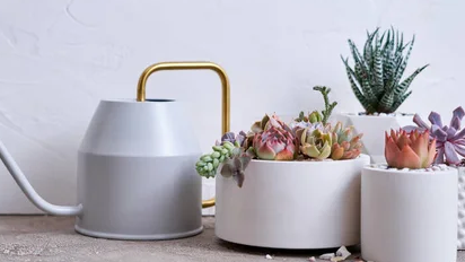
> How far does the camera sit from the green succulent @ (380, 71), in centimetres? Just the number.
141.2
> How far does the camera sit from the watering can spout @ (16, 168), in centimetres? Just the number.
130.6
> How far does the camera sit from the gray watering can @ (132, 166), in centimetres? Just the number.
130.3
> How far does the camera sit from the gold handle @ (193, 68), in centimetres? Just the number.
139.0
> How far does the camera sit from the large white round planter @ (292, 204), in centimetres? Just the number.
122.4
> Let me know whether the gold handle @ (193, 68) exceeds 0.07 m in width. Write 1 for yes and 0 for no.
1
